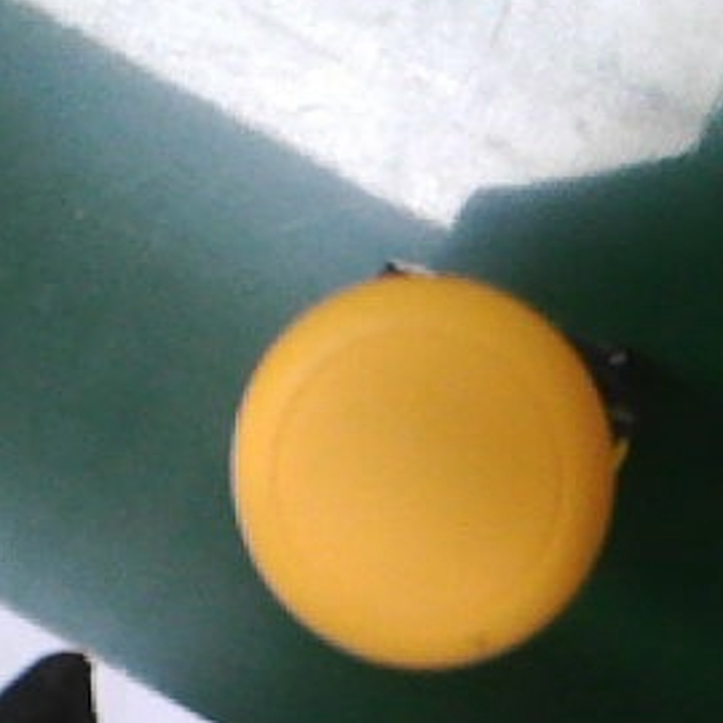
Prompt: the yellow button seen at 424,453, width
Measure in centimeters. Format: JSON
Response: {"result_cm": 3.6}

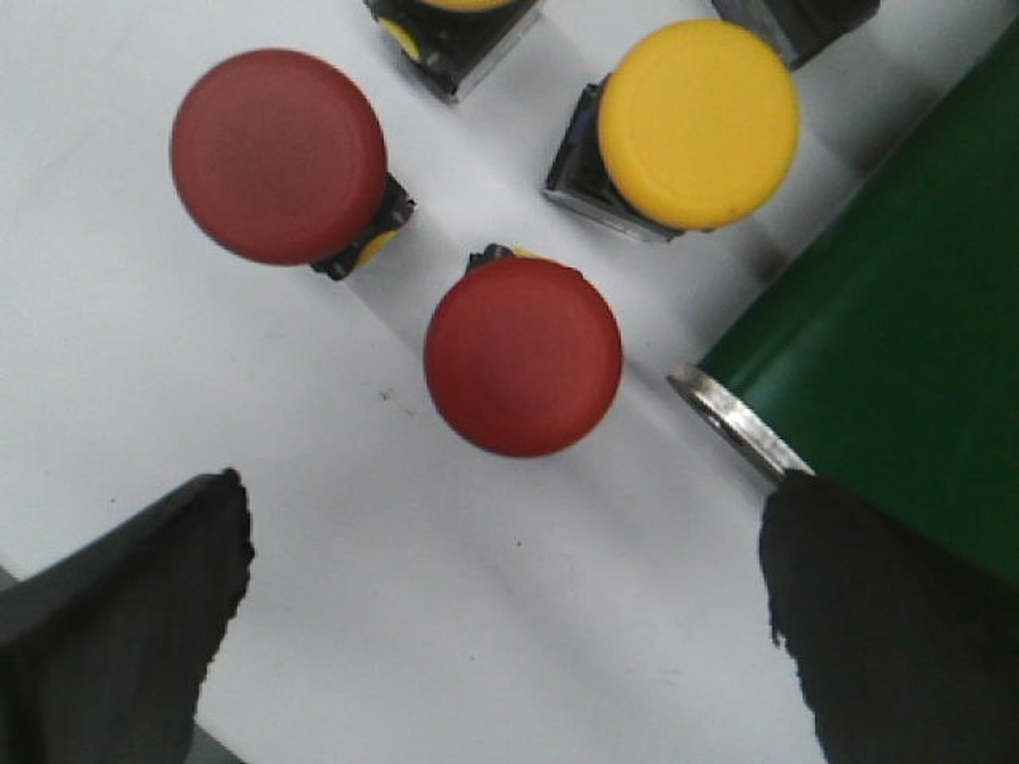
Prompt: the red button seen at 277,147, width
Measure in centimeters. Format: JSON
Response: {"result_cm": 3.7}

